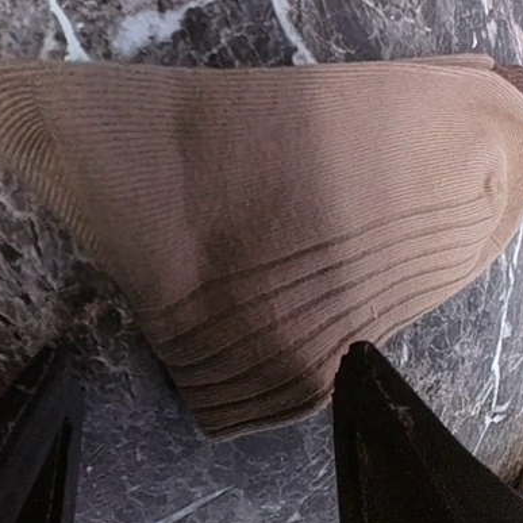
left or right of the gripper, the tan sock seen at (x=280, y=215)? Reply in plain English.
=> To bring the tool in line with the tan sock seen at (x=280, y=215), nudge it right.
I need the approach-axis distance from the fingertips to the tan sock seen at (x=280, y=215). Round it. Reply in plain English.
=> Only counting the approach direction, the tan sock seen at (x=280, y=215) is forward of the fingertip plane by 3 cm.
